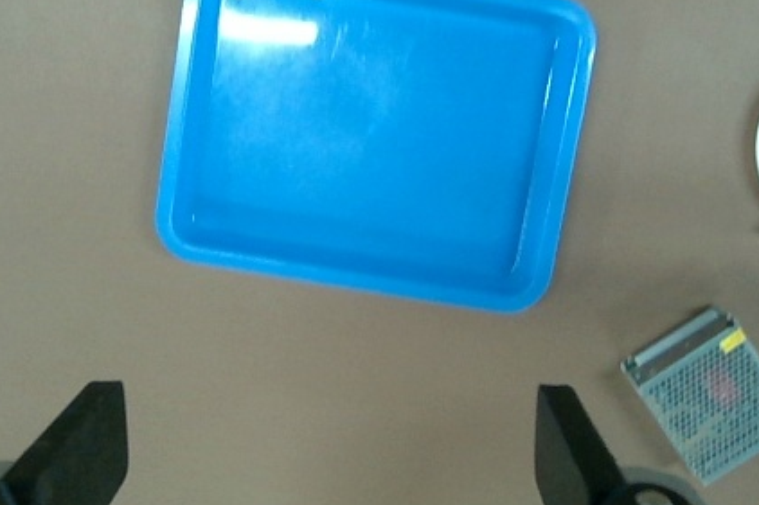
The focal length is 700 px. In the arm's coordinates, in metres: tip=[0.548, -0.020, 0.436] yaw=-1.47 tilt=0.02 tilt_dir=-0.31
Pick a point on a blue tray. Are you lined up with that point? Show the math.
Blue tray: pixel (375, 119)
Spot straight below the gripper: (359, 194)
Error right in the image: about 0.015 m
Error up in the image: about 0.064 m
Image right, in the arm's axes = (cos(yaw), sin(yaw)) = (cos(-1.47), sin(-1.47)) = (0.101, -0.995)
Image up, in the arm's axes = (-sin(yaw), cos(yaw)) = (0.995, 0.101)
Move = error right * image right + error up * image up = 0.015 * (0.101, -0.995) + 0.064 * (0.995, 0.101) = (0.065, -0.008) m
Goal = tip + move = (0.548, -0.020) + (0.065, -0.008) = (0.613, -0.028) m
Distance to move = sqrt(0.065^2 + (-0.008)^2) = 0.065 m
Lined up (within 0.02 m)? 0.065 >= 0.02, so no
